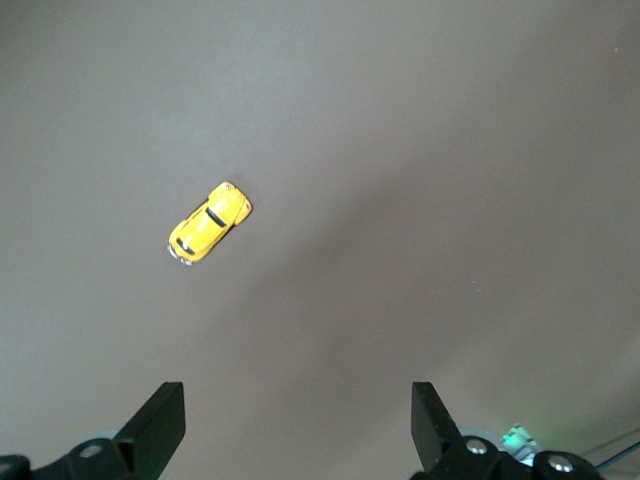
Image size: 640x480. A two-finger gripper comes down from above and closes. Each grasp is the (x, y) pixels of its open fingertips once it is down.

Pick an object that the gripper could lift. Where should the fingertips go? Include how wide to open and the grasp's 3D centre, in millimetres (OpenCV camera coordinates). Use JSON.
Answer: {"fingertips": [[186, 204], [227, 243]], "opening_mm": 65, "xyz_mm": [-138, -24, 462]}

